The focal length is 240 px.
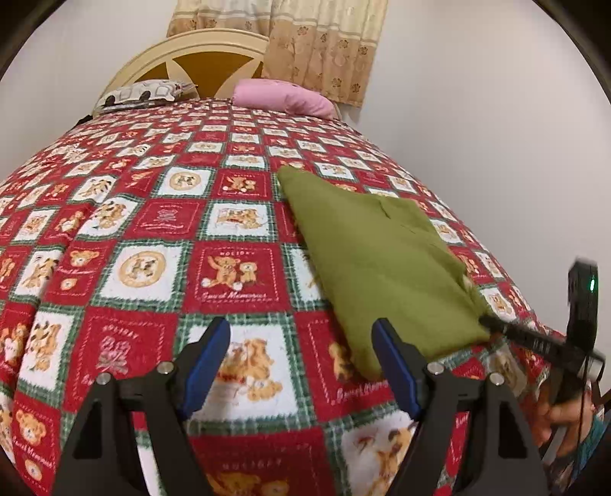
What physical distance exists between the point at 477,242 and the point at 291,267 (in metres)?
0.501

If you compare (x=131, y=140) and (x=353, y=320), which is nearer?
(x=353, y=320)

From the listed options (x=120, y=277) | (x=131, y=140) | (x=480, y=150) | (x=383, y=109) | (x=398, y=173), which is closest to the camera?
(x=120, y=277)

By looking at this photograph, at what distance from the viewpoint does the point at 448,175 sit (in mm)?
1362

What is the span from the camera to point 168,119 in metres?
0.677

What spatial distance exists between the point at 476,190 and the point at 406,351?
63.58 inches

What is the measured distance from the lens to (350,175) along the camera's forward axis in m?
0.475

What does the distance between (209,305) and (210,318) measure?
0.043ft

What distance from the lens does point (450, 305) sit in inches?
7.96

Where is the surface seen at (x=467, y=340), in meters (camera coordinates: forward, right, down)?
(0.184, 0.171, 0.079)

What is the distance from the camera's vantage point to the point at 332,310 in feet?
0.685

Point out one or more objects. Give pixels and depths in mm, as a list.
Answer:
- folded green knit garment [386,263]: 211 mm

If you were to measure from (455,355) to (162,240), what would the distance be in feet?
1.085

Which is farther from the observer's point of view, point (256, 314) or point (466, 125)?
point (466, 125)

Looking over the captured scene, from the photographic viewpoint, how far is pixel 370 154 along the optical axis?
69.5 cm

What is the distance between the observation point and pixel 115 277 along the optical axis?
17.7 centimetres

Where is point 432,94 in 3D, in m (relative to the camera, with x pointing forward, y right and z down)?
(1.298, 1.068, -1.338)

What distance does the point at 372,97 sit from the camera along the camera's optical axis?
58.88 inches
